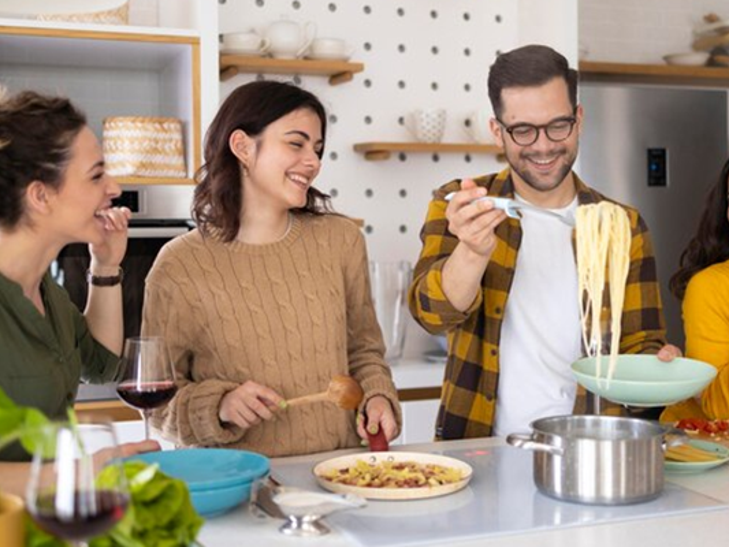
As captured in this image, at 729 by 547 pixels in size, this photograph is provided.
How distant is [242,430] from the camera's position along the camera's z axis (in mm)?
2291

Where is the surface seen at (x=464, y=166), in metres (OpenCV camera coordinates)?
(0.41, -0.44, 4.55)

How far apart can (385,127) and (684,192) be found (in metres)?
1.35

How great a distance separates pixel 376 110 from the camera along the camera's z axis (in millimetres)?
4451

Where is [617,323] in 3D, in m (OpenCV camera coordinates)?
(0.51, 0.10, 2.24)

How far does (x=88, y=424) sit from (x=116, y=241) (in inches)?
47.0

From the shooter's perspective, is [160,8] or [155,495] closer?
[155,495]

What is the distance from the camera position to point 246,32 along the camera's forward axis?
4.22m

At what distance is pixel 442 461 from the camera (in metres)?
2.01

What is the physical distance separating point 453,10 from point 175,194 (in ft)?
4.56

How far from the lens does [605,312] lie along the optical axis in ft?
8.37

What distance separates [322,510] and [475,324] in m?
0.97

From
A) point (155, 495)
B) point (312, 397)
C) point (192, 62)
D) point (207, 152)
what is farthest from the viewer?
point (192, 62)

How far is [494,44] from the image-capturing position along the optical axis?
180 inches

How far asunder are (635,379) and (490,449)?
0.33m

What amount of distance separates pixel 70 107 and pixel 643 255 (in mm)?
1384

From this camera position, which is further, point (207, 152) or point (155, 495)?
point (207, 152)

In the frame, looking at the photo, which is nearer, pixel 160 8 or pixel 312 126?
pixel 312 126

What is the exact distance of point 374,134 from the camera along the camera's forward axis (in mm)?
4451

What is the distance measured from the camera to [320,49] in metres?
4.13

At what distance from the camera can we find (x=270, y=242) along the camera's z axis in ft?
8.07

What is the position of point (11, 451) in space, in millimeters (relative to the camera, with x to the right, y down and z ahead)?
(-553, 280, 1768)

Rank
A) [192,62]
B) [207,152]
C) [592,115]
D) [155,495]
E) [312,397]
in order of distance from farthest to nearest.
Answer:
[592,115], [192,62], [207,152], [312,397], [155,495]
